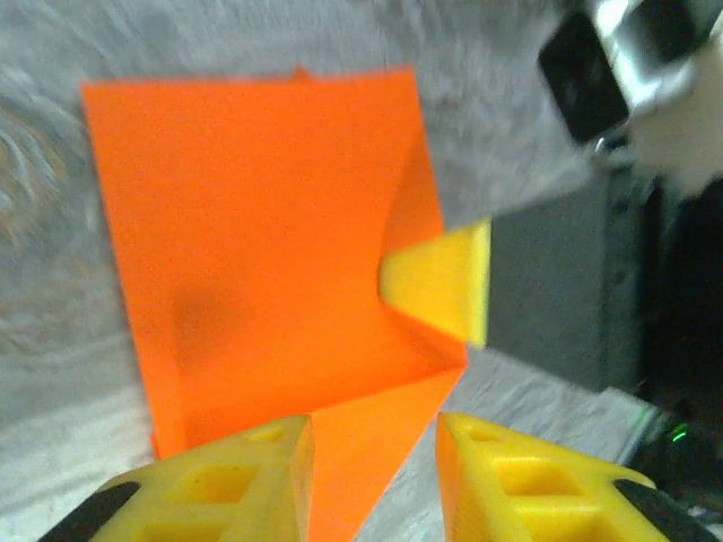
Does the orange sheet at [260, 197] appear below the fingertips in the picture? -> No.
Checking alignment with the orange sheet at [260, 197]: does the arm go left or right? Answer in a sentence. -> Relative to the end effector, the orange sheet at [260, 197] falls on the left.
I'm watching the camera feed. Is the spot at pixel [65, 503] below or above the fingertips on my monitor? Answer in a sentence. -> In the image, the spot at pixel [65, 503] is below the fingertips.
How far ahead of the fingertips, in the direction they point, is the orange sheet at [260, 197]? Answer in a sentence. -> Ignoring sideways offset, the orange sheet at [260, 197] is ahead of the fingertips along the tool axis by 68 millimeters.
